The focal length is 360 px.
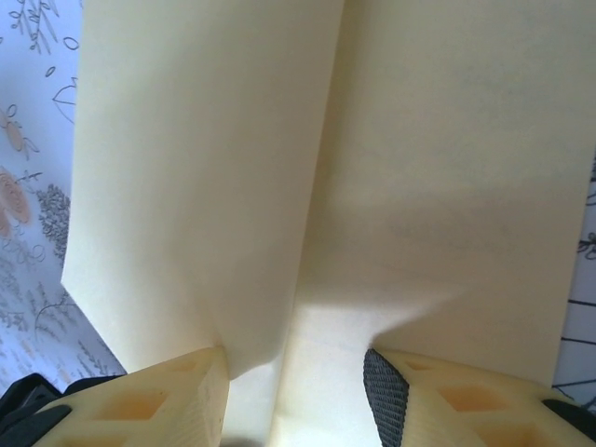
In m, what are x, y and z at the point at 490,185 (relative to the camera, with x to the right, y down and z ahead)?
(0.032, -0.006, 0.062)

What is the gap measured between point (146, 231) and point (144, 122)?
0.030 m

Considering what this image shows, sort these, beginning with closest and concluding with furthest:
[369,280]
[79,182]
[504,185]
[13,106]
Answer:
[504,185], [369,280], [79,182], [13,106]

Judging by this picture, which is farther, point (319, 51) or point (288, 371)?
point (288, 371)

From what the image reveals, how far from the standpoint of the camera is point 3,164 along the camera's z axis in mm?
171

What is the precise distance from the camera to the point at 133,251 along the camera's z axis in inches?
4.16

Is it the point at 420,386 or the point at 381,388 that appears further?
the point at 381,388

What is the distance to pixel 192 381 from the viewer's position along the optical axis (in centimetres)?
7.1

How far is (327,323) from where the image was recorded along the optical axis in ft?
0.312

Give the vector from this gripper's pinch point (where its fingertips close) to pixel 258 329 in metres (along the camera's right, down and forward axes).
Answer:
(-0.013, -0.006, 0.008)

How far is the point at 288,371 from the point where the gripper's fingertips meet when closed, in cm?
2.2

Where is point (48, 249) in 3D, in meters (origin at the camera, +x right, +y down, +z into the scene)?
(-0.126, 0.013, 0.181)

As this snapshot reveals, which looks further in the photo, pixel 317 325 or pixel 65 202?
pixel 65 202

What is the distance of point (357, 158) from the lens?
0.239ft

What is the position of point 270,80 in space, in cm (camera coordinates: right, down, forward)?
(-0.6, -2.9, 7.3)

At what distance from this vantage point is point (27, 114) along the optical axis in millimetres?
139

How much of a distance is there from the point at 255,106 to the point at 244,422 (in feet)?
0.331

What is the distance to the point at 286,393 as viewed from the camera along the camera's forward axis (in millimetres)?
117

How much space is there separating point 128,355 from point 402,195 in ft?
0.362

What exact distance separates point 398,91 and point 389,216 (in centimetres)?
2.4

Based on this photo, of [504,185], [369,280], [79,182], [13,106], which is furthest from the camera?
[13,106]

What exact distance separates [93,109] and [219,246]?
5.0cm

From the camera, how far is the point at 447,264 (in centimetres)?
7.1

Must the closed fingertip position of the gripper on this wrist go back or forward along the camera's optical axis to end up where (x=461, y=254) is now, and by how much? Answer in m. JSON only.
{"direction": "back", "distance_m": 0.024}

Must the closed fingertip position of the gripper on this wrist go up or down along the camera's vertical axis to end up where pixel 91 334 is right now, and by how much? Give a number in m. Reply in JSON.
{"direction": "down", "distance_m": 0.024}

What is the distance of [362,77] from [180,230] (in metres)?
0.060

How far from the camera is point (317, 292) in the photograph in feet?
0.305
